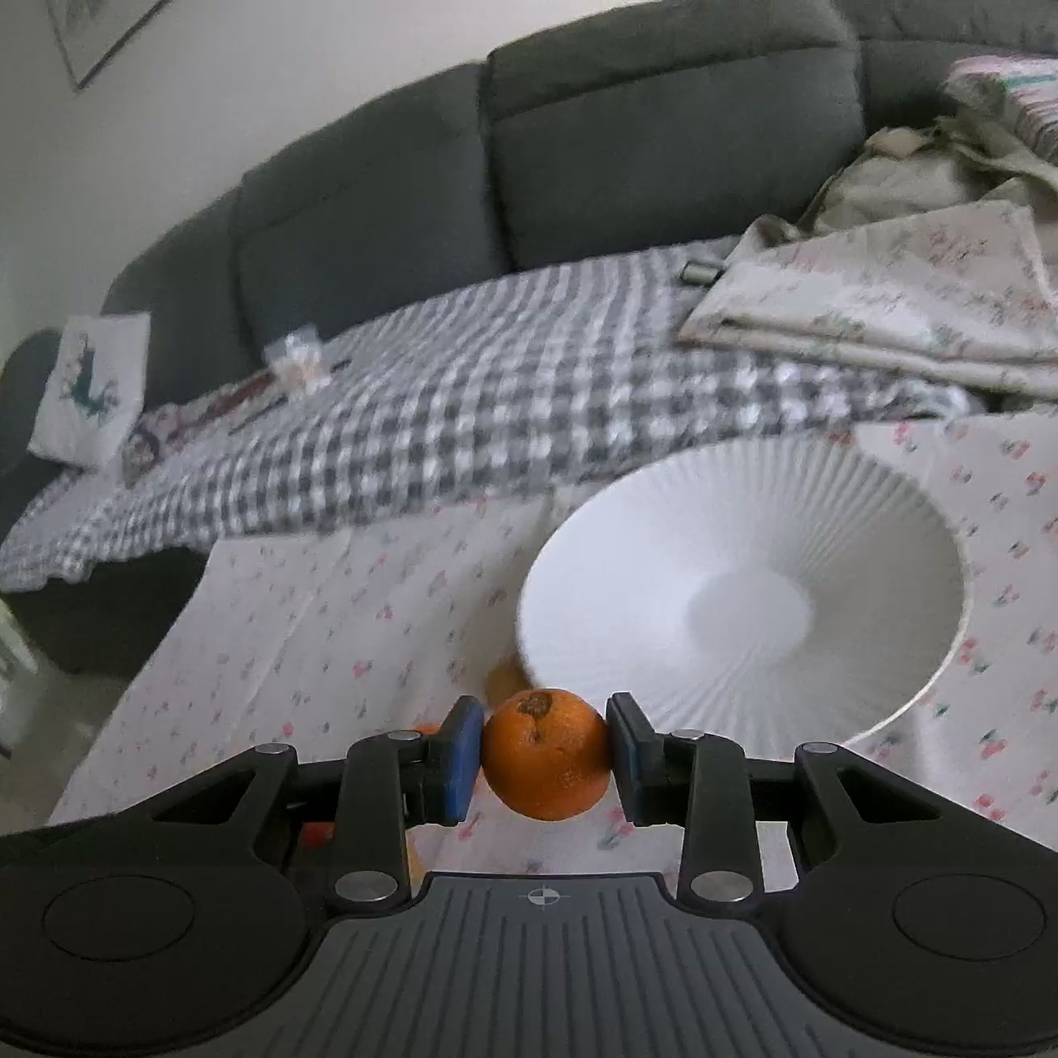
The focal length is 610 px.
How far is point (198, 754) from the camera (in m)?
0.36
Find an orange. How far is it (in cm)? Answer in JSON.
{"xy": [547, 754], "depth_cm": 12.2}
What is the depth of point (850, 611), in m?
0.26
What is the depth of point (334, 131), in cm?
88.8
